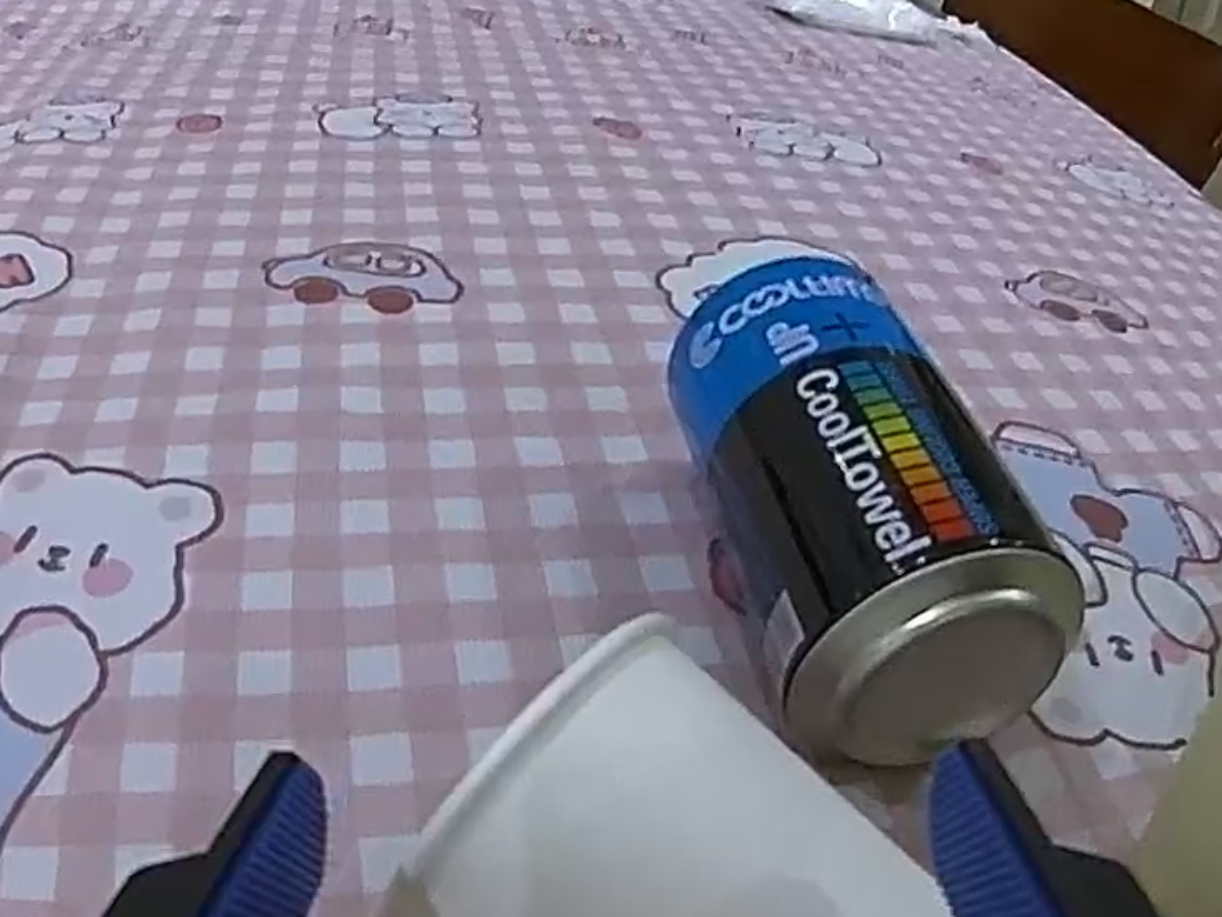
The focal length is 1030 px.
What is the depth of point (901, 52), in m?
0.708
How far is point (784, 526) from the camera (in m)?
0.204
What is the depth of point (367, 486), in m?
0.261
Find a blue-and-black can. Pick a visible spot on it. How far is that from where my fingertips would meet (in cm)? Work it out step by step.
Where the fingertips would meet: at (621, 765), depth ≈ 13.1 cm
Blue-and-black can: at (914, 604), depth ≈ 17.7 cm
Ahead = object depth - fingertip depth = 17.7 - 13.1 = 4.6 cm
Right of the fingertips ≈ 5.2 cm
Down from the fingertips ≈ -1.6 cm
Distance = √(ahead² + right² + down²) = √(4.6² + 5.2² + (-1.6)²) = 7.1 cm
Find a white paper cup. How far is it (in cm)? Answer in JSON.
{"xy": [636, 906], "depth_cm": 12.0}
